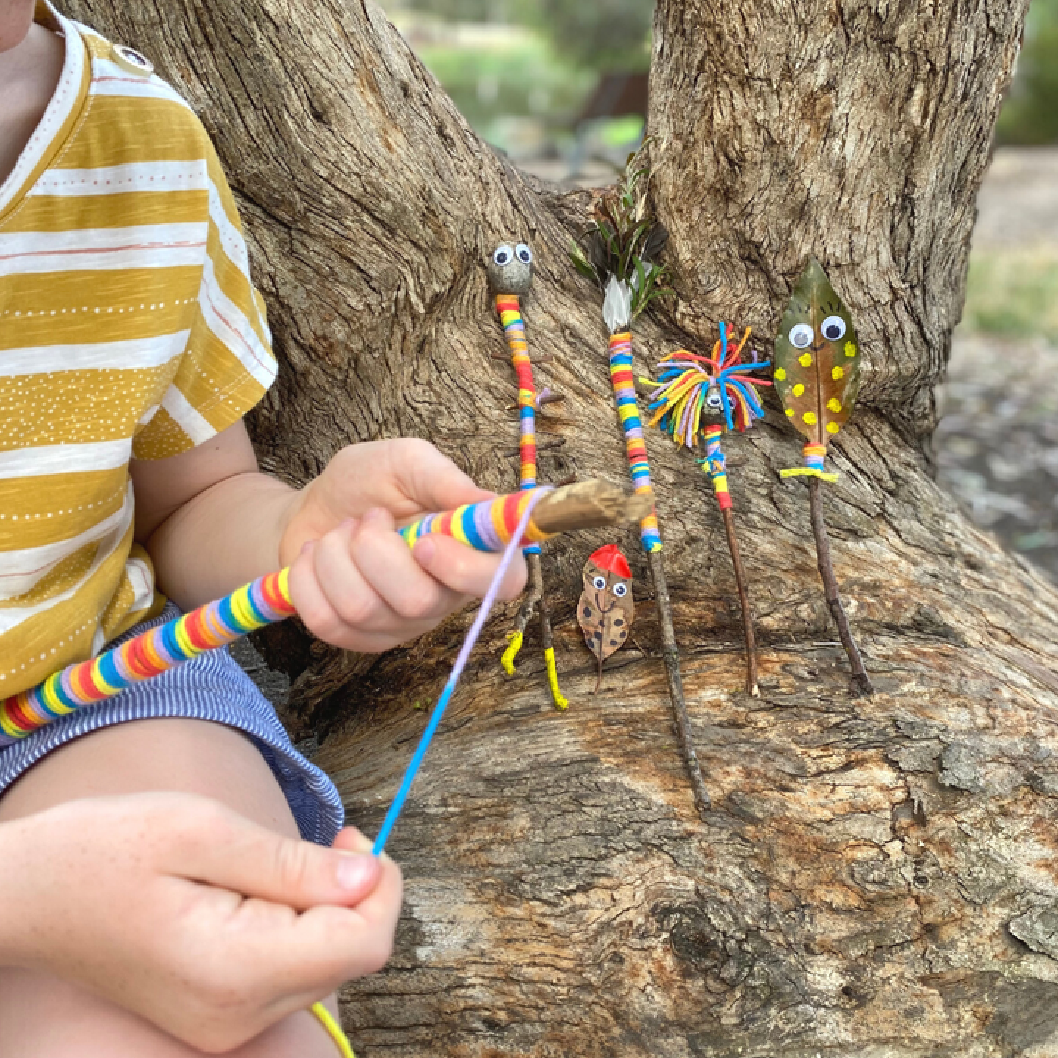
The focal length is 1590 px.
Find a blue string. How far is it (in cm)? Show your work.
Pixel: (457, 672)
Edges: (375, 854), (545, 487)
Apparent size = √((545 − 375)² + (854 − 487)²) = 404 px
Physical size ≈ 14.4 cm
Distance = focal length × physical size / apparent size = 1590 × 14.4 / 404 = 56.7 cm
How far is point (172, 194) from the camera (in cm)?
68.3
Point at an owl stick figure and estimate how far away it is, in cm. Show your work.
Pixel: (513, 326)
Edges: (509, 247), (557, 706)
Apparent size = √((557 − 509)² + (706 − 247)²) = 462 px
Physical size ≈ 23.1 cm
Distance = focal length × physical size / apparent size = 1590 × 23.1 / 462 = 79.5 cm
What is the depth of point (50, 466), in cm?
67.2
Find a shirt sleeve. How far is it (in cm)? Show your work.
Pixel: (215, 338)
Edges: (191, 447), (203, 132)
Apparent size = √((203 − 191)² + (447 − 132)²) = 315 px
Physical size ≈ 14.2 cm
Distance = focal length × physical size / apparent size = 1590 × 14.2 / 315 = 71.7 cm
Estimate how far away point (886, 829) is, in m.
0.715
